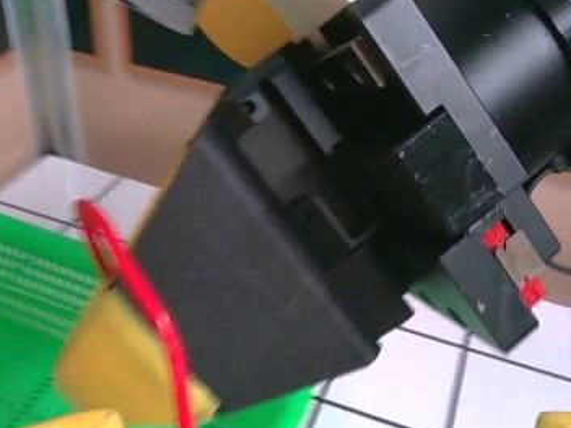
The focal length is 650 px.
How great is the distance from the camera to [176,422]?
13.1 cm

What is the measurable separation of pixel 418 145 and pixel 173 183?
0.156 feet

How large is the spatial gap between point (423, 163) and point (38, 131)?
0.745 m

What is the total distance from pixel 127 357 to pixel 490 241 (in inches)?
2.88

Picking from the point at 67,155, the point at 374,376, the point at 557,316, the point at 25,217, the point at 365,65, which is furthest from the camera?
the point at 67,155

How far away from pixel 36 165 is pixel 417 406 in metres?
0.509

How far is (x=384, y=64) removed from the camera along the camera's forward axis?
0.105 meters

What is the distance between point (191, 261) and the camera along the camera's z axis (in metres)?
0.126

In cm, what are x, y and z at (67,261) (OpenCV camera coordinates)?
(-15.8, 3.4, 47.8)

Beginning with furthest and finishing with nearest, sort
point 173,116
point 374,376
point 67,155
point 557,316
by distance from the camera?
point 67,155 > point 173,116 > point 557,316 > point 374,376

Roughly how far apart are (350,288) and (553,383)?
465mm

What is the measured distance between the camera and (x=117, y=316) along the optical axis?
0.413 feet

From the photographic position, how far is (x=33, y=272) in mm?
496

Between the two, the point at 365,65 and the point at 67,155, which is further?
the point at 67,155

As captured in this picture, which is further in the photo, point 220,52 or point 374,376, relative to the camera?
point 220,52

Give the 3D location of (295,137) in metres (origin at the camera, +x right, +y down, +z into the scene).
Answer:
(0.002, -0.016, 0.133)

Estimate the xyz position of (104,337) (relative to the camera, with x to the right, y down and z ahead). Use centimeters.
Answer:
(-3.5, 2.4, 12.9)

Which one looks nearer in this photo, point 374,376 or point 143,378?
point 143,378

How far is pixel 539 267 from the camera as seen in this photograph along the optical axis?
0.117m

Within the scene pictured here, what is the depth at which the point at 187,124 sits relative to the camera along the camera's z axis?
2.383 feet

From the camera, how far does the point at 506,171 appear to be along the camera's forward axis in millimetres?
109

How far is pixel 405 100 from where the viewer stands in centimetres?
10.7

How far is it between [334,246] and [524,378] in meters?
0.461
